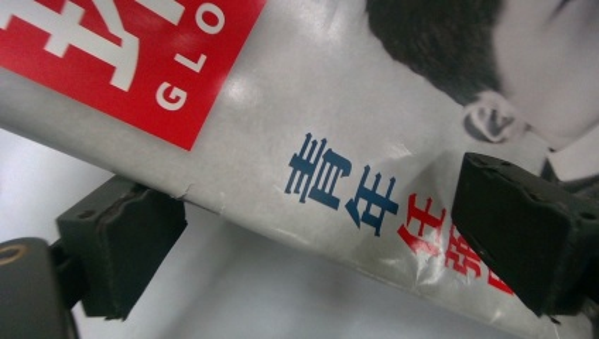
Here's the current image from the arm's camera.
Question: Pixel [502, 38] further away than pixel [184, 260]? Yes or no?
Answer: No.

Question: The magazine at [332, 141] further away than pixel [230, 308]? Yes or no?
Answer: No.

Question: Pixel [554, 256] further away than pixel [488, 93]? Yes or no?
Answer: No.

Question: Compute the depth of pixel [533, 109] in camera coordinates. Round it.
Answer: 10 centimeters.

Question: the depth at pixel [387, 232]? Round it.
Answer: 8 centimeters.

